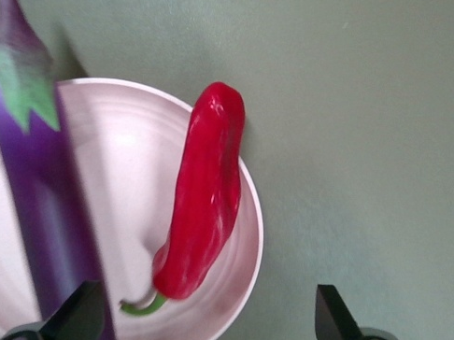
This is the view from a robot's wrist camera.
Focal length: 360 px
Is the separation between the pale green cap near (22, 85) and the tool tip below 30 cm? Format: JSON
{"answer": true}
Along the approach vector, what's the offset from the TCP to the green stem near (148, 307) (centimetres)? Format: JSON
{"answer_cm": 8.8}
On the wrist camera, does the arm need to shift up or down to be pointed dead at the green stem near (148, 307)? Format: JSON
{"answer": "down"}
Sideways, where's the green stem near (148, 307) compared to the fingertips (centimetres)? Format: JSON Use signs: + is left.
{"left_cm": 5.0}
